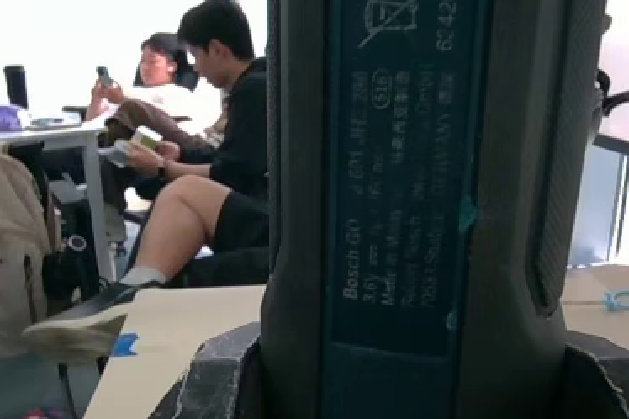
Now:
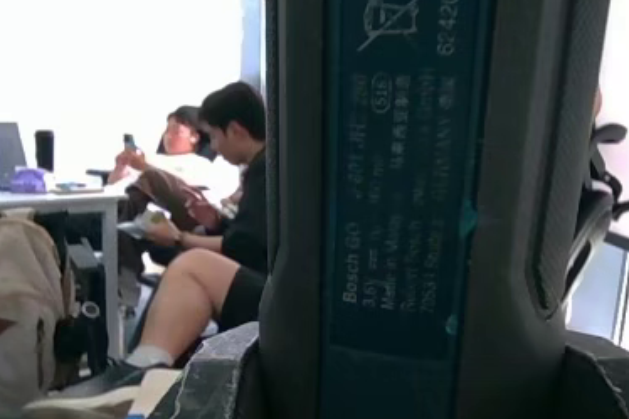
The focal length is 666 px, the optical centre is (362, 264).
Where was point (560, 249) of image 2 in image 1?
on the gripper
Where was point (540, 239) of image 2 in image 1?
on the gripper
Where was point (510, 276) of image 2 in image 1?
on the gripper
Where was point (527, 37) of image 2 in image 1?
on the gripper
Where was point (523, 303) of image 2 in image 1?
on the gripper
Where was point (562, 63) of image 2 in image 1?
on the gripper
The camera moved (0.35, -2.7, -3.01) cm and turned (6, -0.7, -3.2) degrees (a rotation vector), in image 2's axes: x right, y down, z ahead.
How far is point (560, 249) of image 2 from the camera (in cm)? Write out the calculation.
Same point in image 1: it moves with the camera, so can't triangulate
Depth by eye ≈ 7.0 cm
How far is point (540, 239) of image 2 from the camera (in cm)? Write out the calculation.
Same point in image 1: it moves with the camera, so can't triangulate
Depth by eye ≈ 6.8 cm
